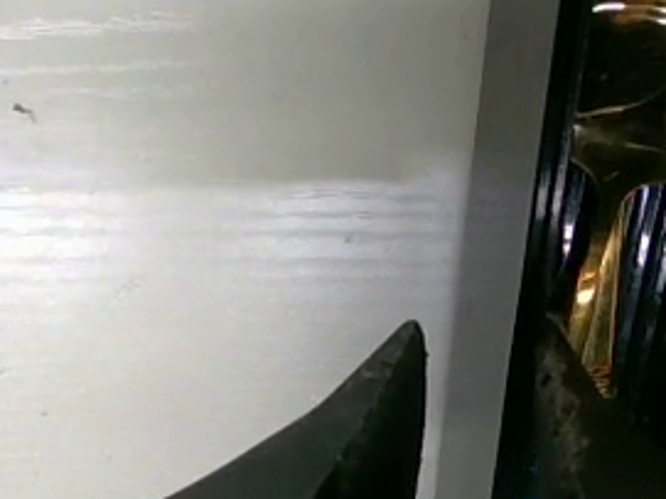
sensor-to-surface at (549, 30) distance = 152 mm
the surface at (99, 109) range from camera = 170 mm
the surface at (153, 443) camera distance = 203 mm
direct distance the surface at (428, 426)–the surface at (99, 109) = 90 mm
